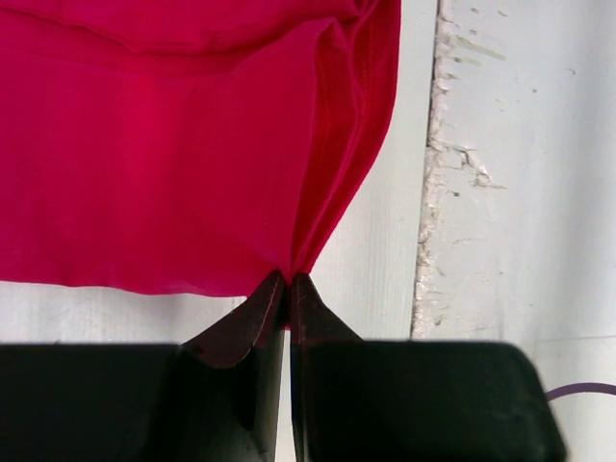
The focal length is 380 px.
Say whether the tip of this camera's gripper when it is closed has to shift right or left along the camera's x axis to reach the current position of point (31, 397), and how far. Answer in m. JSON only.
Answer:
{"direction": "left", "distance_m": 0.018}

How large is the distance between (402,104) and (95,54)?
0.694 ft

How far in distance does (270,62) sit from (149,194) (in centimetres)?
10.2

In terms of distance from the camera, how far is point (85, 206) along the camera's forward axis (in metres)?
0.21

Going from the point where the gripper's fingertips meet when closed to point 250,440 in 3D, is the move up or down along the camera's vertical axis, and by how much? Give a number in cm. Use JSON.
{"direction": "down", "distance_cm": 2.0}

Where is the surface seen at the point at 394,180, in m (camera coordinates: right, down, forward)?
(0.070, -0.044, 0.294)

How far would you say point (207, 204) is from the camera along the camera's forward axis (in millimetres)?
213

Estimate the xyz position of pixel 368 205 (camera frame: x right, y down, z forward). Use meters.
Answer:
(0.049, -0.024, 0.287)

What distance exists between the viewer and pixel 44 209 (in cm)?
20.5

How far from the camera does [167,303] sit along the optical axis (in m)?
0.24

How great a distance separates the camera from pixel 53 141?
20.5 centimetres

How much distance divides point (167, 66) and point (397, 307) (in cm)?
23.6

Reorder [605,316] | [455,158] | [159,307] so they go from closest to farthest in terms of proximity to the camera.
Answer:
[159,307] < [455,158] < [605,316]

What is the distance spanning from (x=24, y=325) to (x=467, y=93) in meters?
0.36

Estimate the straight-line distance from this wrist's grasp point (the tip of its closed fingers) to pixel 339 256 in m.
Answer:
0.14

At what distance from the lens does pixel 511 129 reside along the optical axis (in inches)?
13.19

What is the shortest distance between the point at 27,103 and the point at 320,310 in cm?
20.3

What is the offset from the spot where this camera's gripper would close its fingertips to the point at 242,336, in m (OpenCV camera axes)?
(-0.008, 0.005, -0.065)

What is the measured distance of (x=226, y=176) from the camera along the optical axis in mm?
210

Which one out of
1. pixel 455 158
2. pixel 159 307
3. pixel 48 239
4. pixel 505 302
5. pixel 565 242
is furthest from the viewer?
pixel 565 242

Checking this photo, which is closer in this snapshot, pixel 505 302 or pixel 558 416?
pixel 505 302

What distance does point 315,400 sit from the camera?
0.03 meters

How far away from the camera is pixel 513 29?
32.8cm

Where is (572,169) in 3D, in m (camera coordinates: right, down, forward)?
(0.267, -0.067, 0.369)

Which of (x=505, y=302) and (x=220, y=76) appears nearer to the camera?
(x=220, y=76)

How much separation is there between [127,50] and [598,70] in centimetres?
43.3

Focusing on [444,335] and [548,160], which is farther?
[548,160]
